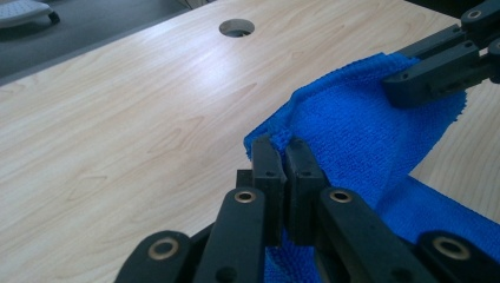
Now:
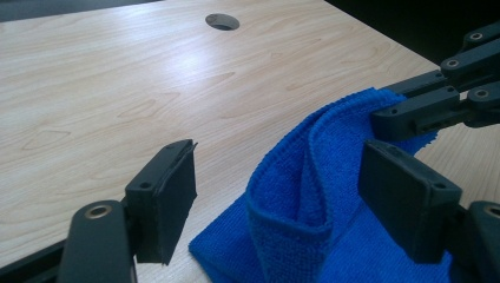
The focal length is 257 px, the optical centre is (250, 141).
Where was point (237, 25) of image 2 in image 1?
[252, 28]
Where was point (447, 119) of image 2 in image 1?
moved
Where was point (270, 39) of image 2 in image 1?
[289, 37]
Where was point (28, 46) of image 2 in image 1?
[60, 93]
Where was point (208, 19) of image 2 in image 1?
[221, 27]
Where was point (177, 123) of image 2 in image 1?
[205, 150]
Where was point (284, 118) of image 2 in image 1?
hidden
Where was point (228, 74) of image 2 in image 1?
[249, 87]
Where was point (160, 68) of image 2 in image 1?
[182, 93]
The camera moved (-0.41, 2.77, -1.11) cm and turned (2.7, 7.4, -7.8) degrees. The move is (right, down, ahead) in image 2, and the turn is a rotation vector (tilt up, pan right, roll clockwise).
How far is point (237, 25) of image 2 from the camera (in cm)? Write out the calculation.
Same point in image 1: (252, 28)
Lens distortion: small
Without the rotation = (252, 28) rotated by (-2.7, -7.4, 7.8) degrees = (233, 41)
Parallax in y = 41 - 25 = 16 px
Pixels from centre = 41 - 141 = -100 px
Depth = (focal length * move down - pixels from centre * move ahead) / parallax = (257 * 2.77 - (-100) * (-1.11)) / 16 = (711.89 - 111) / 16 = 600.89 / 16 = 37.6 cm
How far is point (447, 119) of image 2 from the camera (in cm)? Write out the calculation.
Same point in image 1: it moved, so can't triangulate
Depth ≈ 12.8 cm
